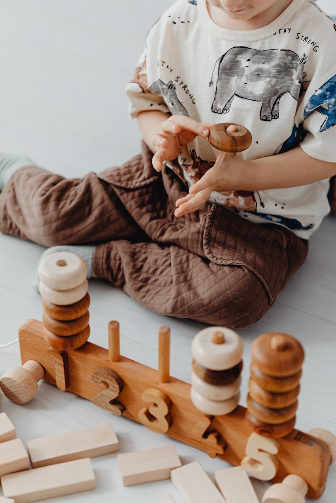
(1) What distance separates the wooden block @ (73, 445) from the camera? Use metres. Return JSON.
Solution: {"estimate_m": 1.119}
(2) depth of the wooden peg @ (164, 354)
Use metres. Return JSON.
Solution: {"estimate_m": 1.088}
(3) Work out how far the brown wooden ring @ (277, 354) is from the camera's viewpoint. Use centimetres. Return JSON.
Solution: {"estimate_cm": 98.8}
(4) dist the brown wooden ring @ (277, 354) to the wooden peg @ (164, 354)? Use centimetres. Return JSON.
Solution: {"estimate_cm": 14.8}
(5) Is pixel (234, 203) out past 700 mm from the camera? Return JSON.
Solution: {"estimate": true}
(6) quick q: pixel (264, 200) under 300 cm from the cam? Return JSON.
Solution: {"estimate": true}
